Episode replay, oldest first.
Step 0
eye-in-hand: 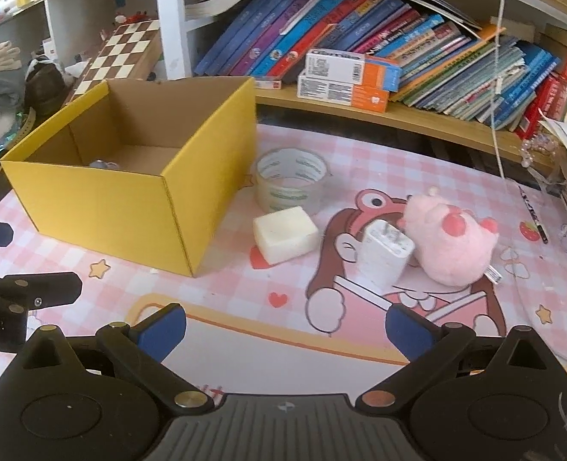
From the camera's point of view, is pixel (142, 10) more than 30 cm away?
Yes.
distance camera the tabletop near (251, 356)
Approximately 24.3 cm.
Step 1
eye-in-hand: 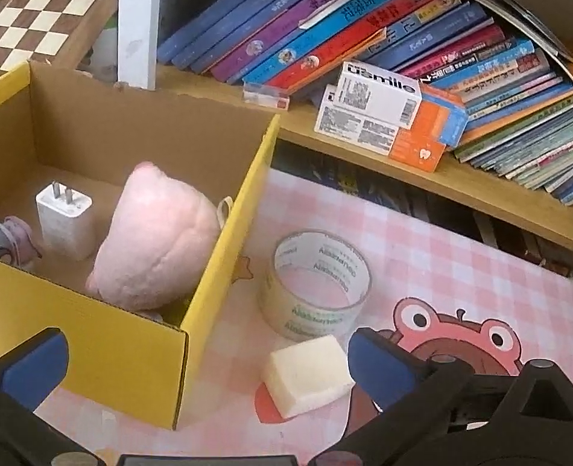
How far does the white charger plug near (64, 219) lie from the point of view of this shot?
Approximately 30.5 cm.
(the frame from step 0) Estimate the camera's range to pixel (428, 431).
Approximately 4.3 cm.
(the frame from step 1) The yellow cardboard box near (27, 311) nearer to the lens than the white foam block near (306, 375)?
Yes.
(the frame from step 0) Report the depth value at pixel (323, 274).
Approximately 30.3 cm.
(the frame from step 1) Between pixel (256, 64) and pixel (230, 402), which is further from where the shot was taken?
Pixel (256, 64).
